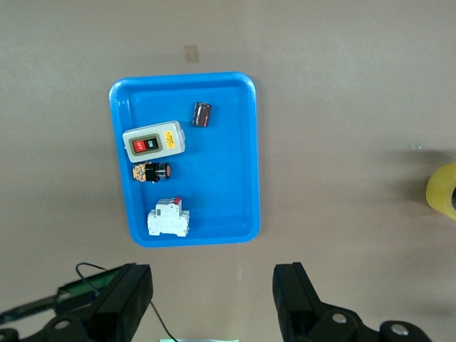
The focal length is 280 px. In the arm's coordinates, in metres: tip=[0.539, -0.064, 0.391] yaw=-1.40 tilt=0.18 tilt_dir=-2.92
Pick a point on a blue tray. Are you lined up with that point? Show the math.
Blue tray: pixel (214, 176)
Going straight down, the gripper lands at: (222, 152)
Gap right in the image ≈ -0.017 m
Gap up in the image ≈ -0.048 m
Image right, in the arm's axes = (cos(yaw), sin(yaw)) = (cos(-1.40), sin(-1.40)) = (0.170, -0.985)
Image up, in the arm's axes = (-sin(yaw), cos(yaw)) = (0.985, 0.170)
Move = gap right × image right + gap up × image up = -0.017 × (0.170, -0.985) + (-0.048) × (0.985, 0.170) = (-0.050, 0.009) m
New position = tip + move = (0.539, -0.064) + (-0.050, 0.009) = (0.489, -0.055) m
Distance to move = √((-0.050)² + 0.009²) = 0.051 m
Lined up (within 0.02 m)? 0.051 ≥ 0.02, so no
